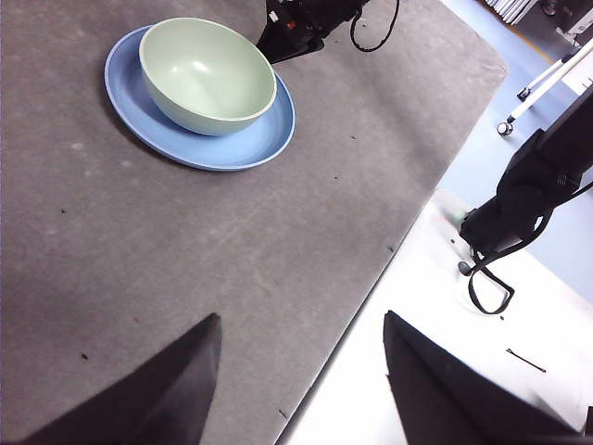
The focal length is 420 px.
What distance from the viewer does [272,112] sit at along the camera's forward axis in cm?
50.0

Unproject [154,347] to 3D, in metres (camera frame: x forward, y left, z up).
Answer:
(0.331, 0.117, -0.097)

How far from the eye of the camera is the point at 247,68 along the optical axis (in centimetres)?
47.8

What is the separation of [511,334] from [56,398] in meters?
0.466

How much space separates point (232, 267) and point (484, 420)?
336 millimetres

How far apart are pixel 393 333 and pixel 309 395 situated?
287mm

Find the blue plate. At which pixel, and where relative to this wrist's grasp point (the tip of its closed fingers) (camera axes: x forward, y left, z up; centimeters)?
(223, 153), offset (32.5, 8.6, 10.4)

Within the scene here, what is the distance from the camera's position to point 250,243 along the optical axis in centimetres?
41.4

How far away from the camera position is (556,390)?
48.5 cm

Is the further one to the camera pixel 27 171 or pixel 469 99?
pixel 469 99

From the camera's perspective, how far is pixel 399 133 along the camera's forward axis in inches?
23.72

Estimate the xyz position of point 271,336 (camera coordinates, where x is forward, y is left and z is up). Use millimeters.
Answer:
(375, 28, -102)

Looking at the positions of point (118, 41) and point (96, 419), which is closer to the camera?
point (96, 419)

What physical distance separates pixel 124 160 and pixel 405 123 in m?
0.397

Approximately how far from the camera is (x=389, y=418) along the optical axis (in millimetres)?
385

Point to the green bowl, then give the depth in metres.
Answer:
(206, 75), 0.489 metres

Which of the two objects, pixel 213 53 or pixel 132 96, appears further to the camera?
pixel 213 53

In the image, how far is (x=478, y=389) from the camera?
7.9 cm

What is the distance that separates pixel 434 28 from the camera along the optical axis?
81.0 centimetres
